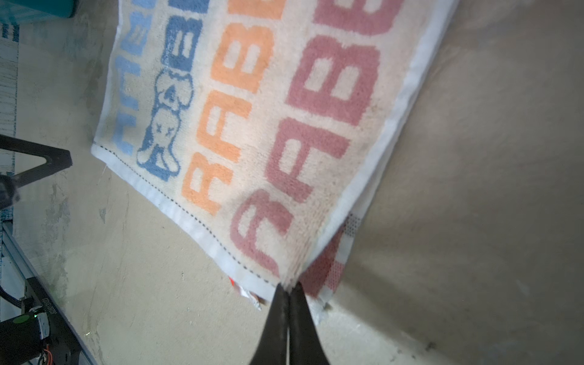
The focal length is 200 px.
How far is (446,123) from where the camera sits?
0.293ft

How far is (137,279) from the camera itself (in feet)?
0.685

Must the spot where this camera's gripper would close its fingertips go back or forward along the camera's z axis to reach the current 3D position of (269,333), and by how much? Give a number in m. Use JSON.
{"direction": "back", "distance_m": 0.028}

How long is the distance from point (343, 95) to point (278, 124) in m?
0.037

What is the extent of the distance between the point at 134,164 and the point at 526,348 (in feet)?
0.879

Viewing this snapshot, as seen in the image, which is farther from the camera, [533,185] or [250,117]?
[250,117]

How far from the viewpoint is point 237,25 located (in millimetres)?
126

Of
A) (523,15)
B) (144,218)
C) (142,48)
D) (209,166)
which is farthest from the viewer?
(144,218)

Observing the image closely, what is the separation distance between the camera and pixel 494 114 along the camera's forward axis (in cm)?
8.3

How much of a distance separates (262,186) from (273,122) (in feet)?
0.116

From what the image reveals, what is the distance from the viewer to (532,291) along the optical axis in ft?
0.260

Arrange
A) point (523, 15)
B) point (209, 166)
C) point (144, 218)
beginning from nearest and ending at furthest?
1. point (523, 15)
2. point (209, 166)
3. point (144, 218)

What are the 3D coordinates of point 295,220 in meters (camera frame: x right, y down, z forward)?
(0.003, 0.021, 0.114)

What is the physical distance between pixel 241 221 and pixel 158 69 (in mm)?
136

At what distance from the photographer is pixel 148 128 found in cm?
17.4

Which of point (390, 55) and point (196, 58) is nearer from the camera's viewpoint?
point (390, 55)

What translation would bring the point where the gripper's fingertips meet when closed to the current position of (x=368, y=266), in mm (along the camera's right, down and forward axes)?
(42, -8, 12)

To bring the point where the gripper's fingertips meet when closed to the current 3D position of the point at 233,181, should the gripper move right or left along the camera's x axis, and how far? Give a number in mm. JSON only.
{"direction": "left", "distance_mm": 35}

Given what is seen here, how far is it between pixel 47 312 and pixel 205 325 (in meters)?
0.349

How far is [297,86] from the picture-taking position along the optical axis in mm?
110

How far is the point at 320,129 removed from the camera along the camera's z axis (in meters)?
0.105

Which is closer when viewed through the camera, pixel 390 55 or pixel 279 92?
pixel 390 55

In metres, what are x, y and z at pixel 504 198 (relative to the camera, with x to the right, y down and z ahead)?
(0.086, 0.007, 0.082)

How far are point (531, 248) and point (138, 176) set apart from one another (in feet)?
0.835

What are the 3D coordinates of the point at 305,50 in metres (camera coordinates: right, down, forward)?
(0.008, -0.063, 0.107)

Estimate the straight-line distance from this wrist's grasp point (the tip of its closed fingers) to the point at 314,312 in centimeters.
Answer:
3.5

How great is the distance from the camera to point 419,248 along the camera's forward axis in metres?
0.096
